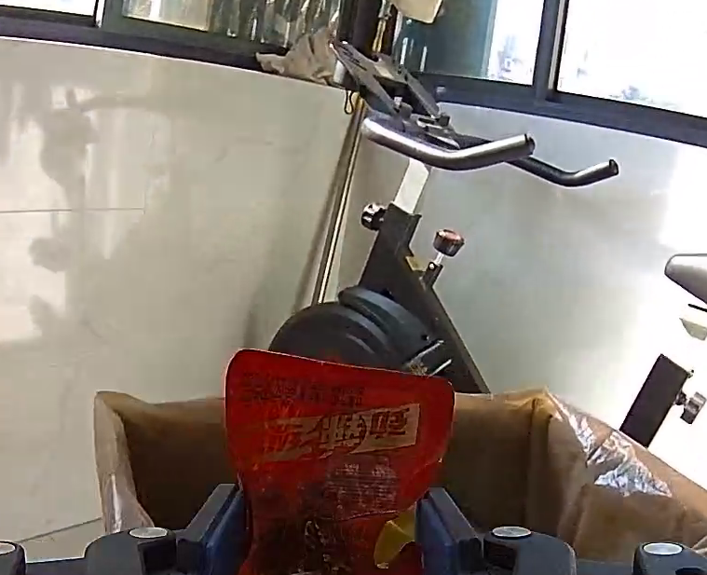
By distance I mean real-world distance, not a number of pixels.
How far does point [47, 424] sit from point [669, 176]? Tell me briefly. Straight line: 1.31 meters.
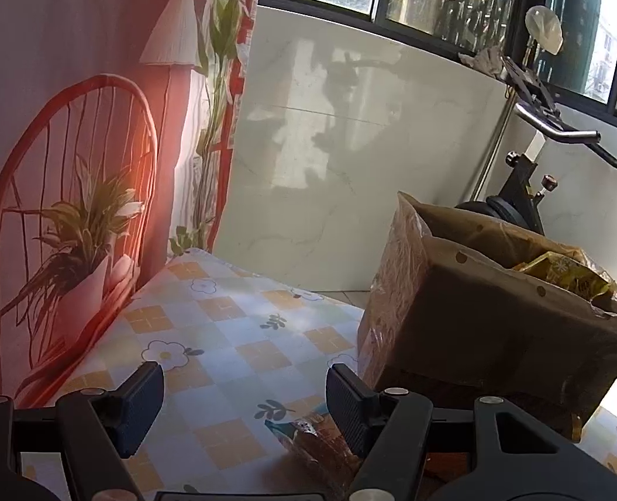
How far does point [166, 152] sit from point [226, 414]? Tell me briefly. Straight line: 0.45 meters.
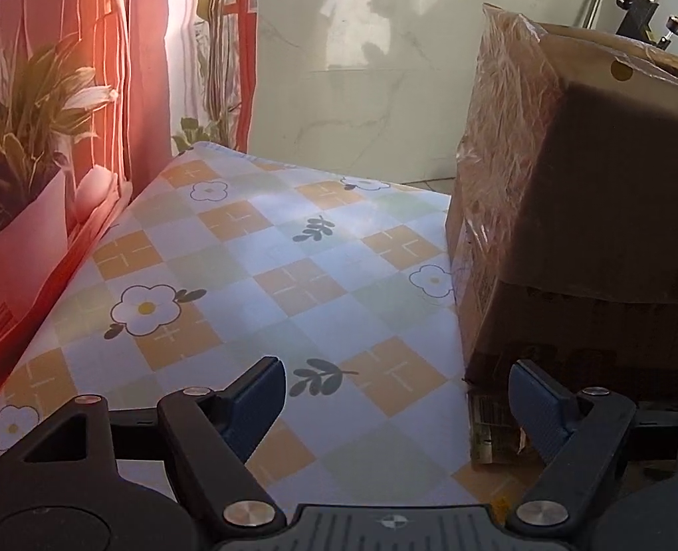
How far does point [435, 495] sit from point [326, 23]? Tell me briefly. Straight line: 1.16 meters.
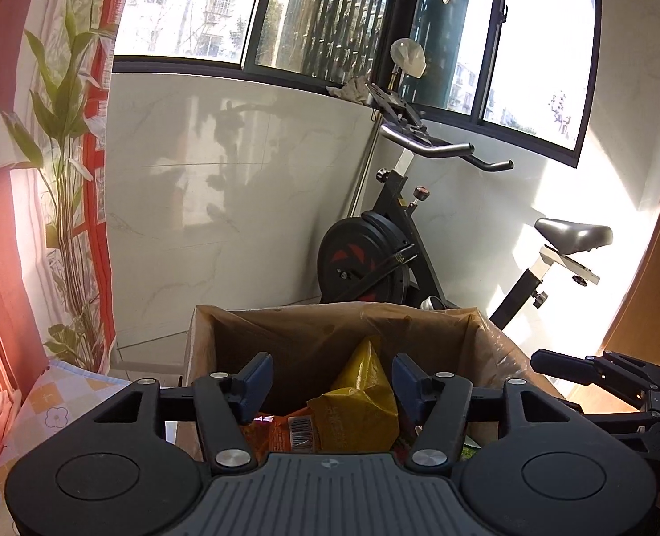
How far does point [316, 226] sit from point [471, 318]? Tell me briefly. Straight line: 1.24 meters.
